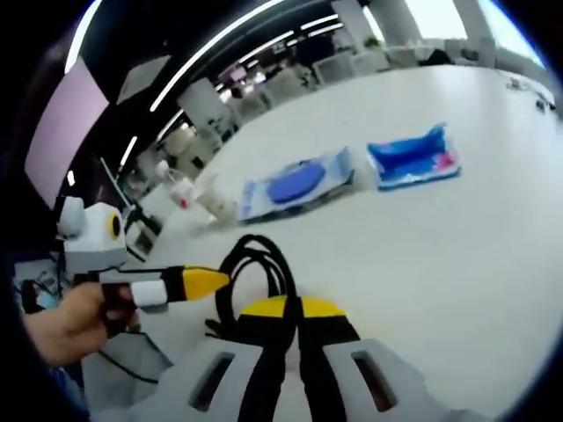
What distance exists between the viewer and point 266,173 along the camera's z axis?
0.42m

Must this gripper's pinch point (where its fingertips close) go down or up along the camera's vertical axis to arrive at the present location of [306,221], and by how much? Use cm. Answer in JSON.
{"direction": "up", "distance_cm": 4.6}

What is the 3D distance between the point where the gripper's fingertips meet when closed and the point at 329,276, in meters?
0.07

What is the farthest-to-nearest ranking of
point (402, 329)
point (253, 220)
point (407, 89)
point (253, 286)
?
point (407, 89) → point (253, 220) → point (253, 286) → point (402, 329)

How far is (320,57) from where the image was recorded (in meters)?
1.62

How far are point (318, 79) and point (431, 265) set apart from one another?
221.2cm

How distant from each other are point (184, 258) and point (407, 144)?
470 millimetres

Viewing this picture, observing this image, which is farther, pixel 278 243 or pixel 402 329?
pixel 278 243

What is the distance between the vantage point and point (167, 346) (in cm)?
20.7

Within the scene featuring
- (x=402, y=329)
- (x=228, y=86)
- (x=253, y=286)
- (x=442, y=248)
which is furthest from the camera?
(x=228, y=86)

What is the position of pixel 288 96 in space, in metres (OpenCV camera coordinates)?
(-0.018, -1.499, 2.023)

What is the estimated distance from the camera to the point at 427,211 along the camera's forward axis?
169 mm

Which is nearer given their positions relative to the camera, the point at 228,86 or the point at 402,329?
the point at 402,329

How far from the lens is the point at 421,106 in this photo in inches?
12.12

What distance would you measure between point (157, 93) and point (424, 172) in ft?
17.81

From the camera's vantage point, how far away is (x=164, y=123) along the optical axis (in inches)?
153.23

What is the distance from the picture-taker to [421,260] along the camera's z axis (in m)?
0.14

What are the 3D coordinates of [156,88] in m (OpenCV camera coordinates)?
(-3.198, -3.010, 2.781)

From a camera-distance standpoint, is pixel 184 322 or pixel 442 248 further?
pixel 184 322

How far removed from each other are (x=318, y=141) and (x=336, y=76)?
1.91m

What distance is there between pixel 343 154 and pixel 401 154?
3.79 inches

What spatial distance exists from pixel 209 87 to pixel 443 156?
5623mm

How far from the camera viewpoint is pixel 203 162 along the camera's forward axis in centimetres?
403.8

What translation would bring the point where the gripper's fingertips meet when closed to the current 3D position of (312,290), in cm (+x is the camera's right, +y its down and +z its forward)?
(1.2, 2.4, 5.5)

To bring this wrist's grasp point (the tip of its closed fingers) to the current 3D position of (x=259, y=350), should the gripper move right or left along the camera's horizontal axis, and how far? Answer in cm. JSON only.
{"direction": "left", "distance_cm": 2.3}

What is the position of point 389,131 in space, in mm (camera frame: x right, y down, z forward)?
(193, -162, 301)

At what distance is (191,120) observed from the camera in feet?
13.86
